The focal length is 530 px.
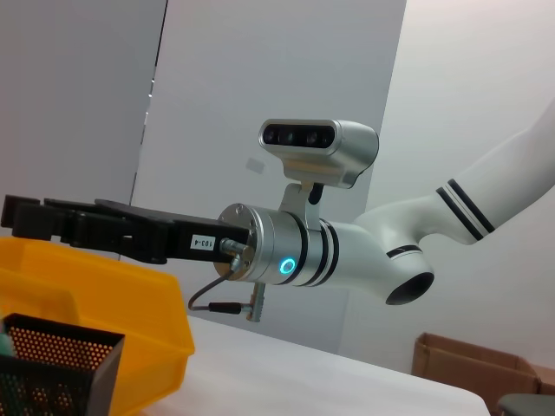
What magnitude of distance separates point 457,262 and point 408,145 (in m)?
0.69

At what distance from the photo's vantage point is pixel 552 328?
9.119ft

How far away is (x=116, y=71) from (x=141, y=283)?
0.42 m

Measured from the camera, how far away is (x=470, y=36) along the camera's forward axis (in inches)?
102.15

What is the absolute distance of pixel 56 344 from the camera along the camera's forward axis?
335 millimetres

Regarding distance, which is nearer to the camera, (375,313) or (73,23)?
(73,23)

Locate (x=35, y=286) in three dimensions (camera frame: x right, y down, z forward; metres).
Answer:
(-0.171, 0.055, 0.385)

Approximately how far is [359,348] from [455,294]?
583 mm

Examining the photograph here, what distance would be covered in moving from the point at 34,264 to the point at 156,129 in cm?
41.5

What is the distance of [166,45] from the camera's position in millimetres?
909

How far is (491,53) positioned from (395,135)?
603 mm

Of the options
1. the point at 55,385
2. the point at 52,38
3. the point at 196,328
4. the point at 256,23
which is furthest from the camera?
the point at 256,23

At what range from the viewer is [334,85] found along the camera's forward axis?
90.8 cm

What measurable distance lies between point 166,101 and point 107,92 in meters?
0.14

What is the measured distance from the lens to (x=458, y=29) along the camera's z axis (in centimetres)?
259.7

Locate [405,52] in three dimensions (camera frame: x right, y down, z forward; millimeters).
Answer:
(656, -780, 2614)

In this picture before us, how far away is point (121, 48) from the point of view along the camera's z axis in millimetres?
803

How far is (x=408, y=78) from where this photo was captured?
2615 mm

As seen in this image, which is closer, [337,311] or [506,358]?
[337,311]

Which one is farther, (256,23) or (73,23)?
(256,23)

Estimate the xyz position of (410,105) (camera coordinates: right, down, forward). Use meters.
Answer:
(0.684, -0.521, 2.615)

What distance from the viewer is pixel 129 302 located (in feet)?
1.66

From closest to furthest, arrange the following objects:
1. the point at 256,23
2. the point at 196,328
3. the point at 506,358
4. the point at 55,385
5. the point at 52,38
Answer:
1. the point at 55,385
2. the point at 52,38
3. the point at 196,328
4. the point at 256,23
5. the point at 506,358
